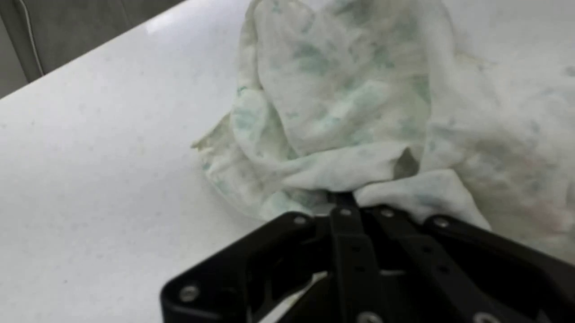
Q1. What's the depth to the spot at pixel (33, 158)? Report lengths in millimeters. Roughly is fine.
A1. 220 mm

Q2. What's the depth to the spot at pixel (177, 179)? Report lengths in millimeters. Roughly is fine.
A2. 199 mm

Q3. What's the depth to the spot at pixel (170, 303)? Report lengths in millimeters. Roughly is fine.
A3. 80 mm

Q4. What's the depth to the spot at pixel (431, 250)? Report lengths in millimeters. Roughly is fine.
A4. 98 mm

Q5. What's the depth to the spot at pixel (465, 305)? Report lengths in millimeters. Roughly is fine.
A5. 74 mm

